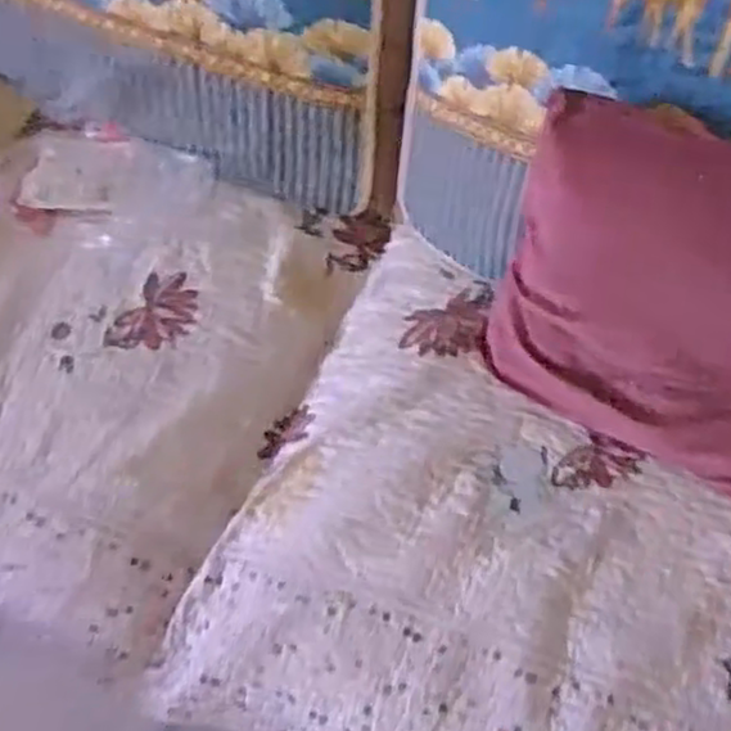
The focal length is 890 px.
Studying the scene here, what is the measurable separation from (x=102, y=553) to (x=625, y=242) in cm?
63.1

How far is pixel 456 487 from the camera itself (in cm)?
95.3

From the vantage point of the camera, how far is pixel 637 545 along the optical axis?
0.907 metres

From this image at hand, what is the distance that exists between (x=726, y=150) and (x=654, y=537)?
1.347 feet

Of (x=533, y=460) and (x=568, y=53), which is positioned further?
(x=533, y=460)

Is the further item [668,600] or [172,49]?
[172,49]

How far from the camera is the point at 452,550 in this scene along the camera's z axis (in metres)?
0.931

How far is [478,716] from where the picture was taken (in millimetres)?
867

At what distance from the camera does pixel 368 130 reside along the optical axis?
3.450 feet

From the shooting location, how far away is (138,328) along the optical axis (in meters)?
1.086

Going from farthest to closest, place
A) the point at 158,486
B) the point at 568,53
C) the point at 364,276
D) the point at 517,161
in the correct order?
the point at 364,276 → the point at 158,486 → the point at 517,161 → the point at 568,53

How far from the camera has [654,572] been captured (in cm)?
89.3

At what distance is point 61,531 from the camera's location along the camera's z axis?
3.337ft

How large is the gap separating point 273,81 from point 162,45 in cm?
12.9

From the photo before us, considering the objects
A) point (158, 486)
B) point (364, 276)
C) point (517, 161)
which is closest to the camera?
point (517, 161)

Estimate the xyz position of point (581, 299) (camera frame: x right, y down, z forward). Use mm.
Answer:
(219, -67, 872)

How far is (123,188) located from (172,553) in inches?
17.20

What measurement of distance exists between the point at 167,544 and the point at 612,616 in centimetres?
47.5

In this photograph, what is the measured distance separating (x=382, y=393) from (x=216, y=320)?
0.212 meters

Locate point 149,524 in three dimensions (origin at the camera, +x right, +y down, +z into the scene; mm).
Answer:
(-219, 165, 1012)

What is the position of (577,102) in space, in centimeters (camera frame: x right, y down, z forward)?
(19.5, -24.2, 78.0)

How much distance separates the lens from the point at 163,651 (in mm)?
1008

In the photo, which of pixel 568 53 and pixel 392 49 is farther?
pixel 392 49
